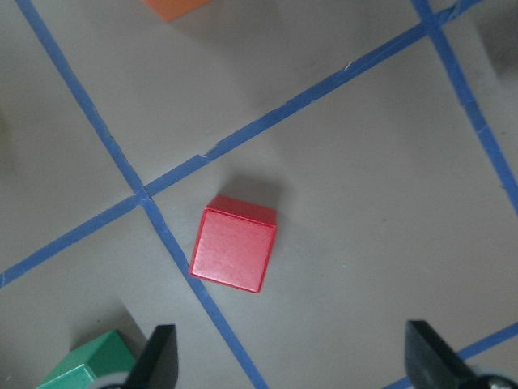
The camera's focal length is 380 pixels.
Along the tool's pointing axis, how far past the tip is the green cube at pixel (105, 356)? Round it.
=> Roughly 4 inches ahead of the tips.
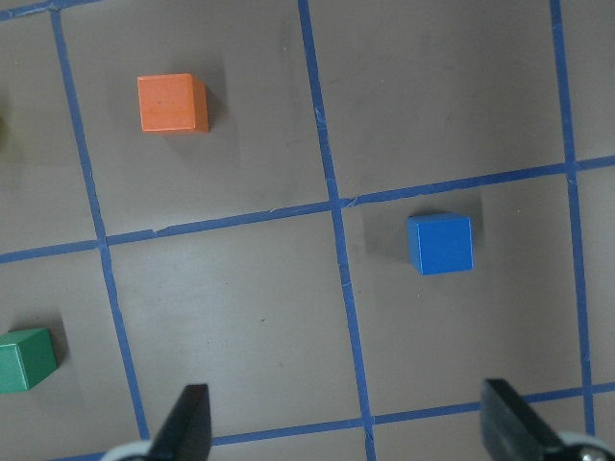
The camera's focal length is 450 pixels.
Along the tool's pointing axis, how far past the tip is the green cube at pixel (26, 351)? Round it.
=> Roughly 11 inches ahead of the tips.
